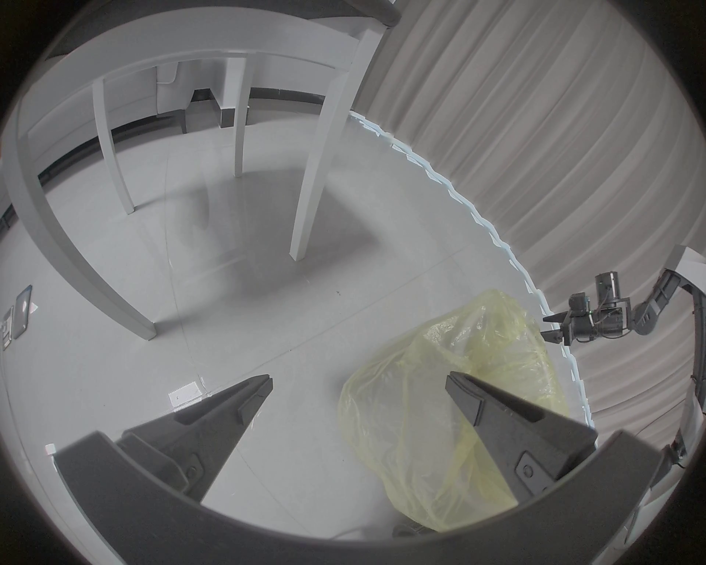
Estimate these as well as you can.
Work out how far the surface at column 512, row 200 is from the camera's viewpoint.
Answer:
The surface at column 512, row 200 sits about 35.4 in away.
Could you estimate how far the surface at column 228, row 328 is from the camera?
Answer:
The surface at column 228, row 328 sits about 11.6 in away.
From where this photo was taken, how far away is the surface at column 285, row 247?
Answer:
Roughly 16.7 in from the viewpoint.
Give the depth of the surface at column 361, row 109 relative to the camera.
Answer:
It's roughly 53.6 in from the lens.
Depth of the surface at column 257, row 204 from the viewer?
Answer:
Approximately 18.1 in.
Would you say the surface at column 281, row 164 sits under 10 in away from the camera? Yes or no?
Answer:
No.
Roughly how far is the surface at column 285, row 247 from the surface at column 512, row 200 in the actual scene?
Answer:
Estimated: 51.2 in.
I'd like to know the distance between the surface at column 281, row 164 and the surface at column 228, row 328.
Answer:
approx 23.5 in
